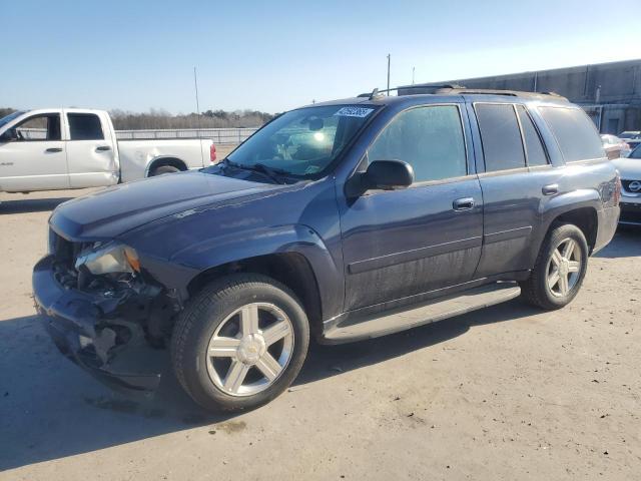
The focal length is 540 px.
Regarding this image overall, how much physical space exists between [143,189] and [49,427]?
1.59m

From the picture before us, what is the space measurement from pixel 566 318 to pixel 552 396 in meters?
1.54

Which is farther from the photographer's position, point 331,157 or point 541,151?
point 541,151

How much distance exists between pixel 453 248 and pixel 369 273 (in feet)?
2.55

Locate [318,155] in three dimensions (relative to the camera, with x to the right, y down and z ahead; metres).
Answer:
(-0.01, -0.58, 3.68)

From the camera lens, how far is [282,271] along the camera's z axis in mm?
3381

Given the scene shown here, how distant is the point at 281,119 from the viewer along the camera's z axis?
4.64 meters

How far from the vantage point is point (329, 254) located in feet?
10.8

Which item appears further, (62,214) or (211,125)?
(211,125)

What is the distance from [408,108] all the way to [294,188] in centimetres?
114

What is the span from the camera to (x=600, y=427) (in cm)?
306

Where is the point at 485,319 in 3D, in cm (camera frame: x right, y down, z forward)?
(147, 70, 477)

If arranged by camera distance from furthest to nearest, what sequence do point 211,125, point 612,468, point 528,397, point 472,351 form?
point 211,125 → point 472,351 → point 528,397 → point 612,468

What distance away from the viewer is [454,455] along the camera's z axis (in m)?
2.80

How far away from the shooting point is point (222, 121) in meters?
51.2

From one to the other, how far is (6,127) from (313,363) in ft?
28.9

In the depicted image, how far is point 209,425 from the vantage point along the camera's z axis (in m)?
3.09

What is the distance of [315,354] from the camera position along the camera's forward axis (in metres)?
4.04

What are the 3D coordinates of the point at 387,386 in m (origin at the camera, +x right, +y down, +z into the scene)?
(0.44, 0.96, 3.54)

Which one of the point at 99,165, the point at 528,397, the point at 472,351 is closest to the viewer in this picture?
the point at 528,397

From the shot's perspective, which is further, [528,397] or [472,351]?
[472,351]

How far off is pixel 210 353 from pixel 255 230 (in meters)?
0.72

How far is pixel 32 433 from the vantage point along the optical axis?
2988 mm
